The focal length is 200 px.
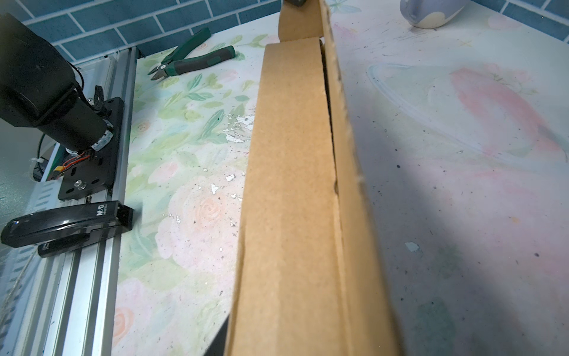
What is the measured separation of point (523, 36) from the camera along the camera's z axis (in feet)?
1.124

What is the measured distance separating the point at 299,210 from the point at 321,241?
0.50 inches

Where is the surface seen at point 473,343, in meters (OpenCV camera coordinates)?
(0.150, 0.119, 0.162)

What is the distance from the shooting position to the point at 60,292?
0.736 feet

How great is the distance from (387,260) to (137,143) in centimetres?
39.4

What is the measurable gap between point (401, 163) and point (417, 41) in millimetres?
273

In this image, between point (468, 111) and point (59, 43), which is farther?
point (59, 43)

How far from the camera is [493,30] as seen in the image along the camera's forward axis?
36.1 centimetres

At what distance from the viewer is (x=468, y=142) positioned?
25.4 cm

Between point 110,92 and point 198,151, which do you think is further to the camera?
point 110,92

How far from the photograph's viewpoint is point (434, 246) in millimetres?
200

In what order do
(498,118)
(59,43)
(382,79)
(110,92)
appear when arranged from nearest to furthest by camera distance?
(498,118), (382,79), (110,92), (59,43)

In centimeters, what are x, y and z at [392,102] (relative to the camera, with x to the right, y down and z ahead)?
(15.5, -11.8, 30.3)

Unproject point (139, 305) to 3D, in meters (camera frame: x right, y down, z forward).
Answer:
(-0.156, 0.115, 0.207)

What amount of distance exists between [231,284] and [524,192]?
325mm

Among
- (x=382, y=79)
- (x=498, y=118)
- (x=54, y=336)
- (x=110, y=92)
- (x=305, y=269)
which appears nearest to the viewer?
(x=305, y=269)

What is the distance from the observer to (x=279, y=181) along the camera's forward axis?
78 mm

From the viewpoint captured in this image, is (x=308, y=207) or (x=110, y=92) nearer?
(x=308, y=207)

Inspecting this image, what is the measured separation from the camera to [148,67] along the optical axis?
0.447 m

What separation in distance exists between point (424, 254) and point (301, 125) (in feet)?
0.621

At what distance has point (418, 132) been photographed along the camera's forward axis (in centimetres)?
27.1

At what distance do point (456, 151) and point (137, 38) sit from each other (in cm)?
70.0

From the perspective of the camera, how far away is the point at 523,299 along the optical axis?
0.563ft
